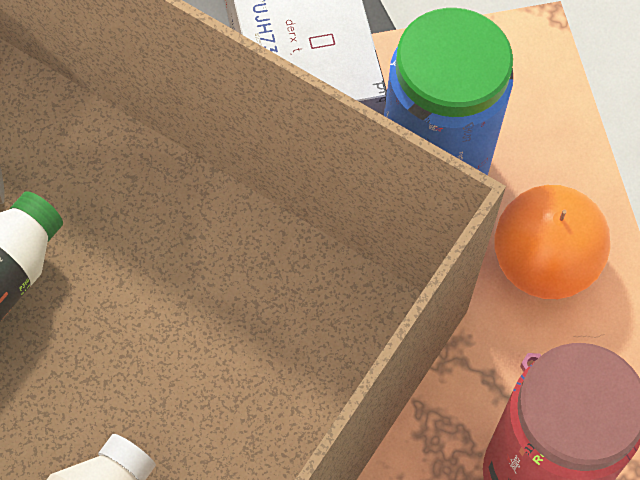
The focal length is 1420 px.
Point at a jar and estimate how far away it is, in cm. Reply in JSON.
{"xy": [452, 83], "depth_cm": 77.8}
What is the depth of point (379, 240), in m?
0.845
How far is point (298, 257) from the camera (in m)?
0.877
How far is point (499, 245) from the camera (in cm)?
84.4
